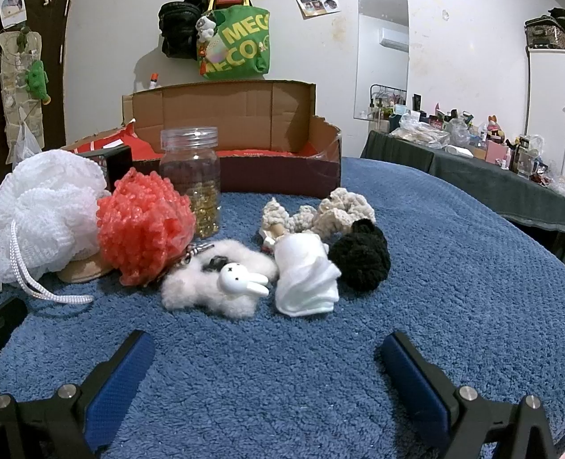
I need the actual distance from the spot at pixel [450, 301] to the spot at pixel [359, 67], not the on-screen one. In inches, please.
56.4
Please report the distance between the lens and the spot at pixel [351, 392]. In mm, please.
84
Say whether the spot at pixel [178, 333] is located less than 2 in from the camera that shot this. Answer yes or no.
No.
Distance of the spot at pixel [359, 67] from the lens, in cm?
120.9
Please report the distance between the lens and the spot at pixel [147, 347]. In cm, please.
8.9
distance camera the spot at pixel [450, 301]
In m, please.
0.134
